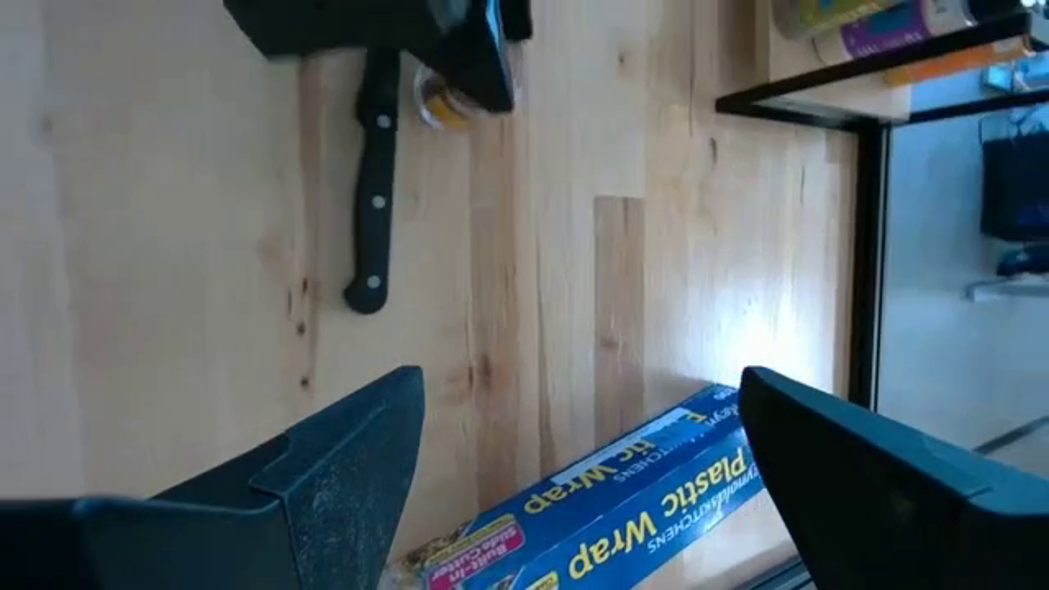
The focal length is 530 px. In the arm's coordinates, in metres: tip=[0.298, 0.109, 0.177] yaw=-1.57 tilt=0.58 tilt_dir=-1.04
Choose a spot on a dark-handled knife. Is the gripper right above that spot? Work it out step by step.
Dark-handled knife: at (366, 292)
Where the gripper would land: (377, 307)
Error right in the picture: about -0.005 m
Error up in the picture: about 0.008 m
Picture right, in the arm's axes = (cos(yaw), sin(yaw)) = (cos(-1.57), sin(-1.57)) = (0.001, -1.000)
Picture up, in the arm's axes = (-sin(yaw), cos(yaw)) = (1.000, 0.001)
Move = error right * picture right + error up * picture up = -0.005 * (0.001, -1.000) + 0.008 * (1.000, 0.001) = (0.008, 0.005) m
Goal = tip + move = (0.298, 0.109) + (0.008, 0.005) = (0.306, 0.114) m
Distance to move = sqrt(0.008^2 + 0.005^2) = 0.009 m
Lined up (within 0.02 m)? 0.009 < 0.02, so yes
